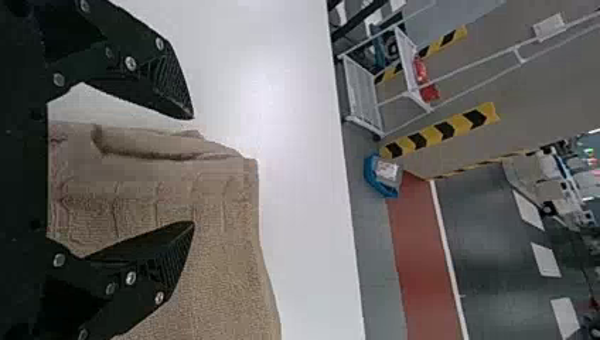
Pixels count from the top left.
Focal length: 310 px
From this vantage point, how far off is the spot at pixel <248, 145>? about 35.9 cm
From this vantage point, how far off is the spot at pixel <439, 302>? about 231.8 cm
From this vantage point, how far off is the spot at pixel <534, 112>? about 182.9 cm
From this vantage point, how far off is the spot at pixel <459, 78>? about 201.4 cm
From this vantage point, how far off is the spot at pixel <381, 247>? about 200.3 cm
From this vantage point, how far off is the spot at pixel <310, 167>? about 42.5 cm
